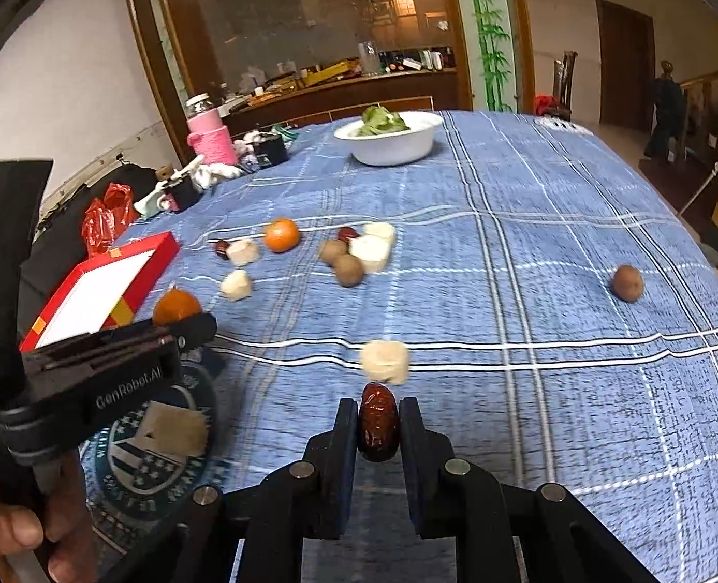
Which one's further back, the dark red date seen at column 379, row 425 or the lone brown fruit seen at column 627, row 282?
the lone brown fruit

Which is the far one, the spot at column 527, row 135 or the round printed emblem seen at column 155, row 451?
the spot at column 527, row 135

Seen from the camera, which is farther off, the spot at column 156, row 138 or the spot at column 356, row 110?
the spot at column 156, row 138

Give me the depth of the spot at column 542, row 233. Report lengths in millimetres.
around 236 mm

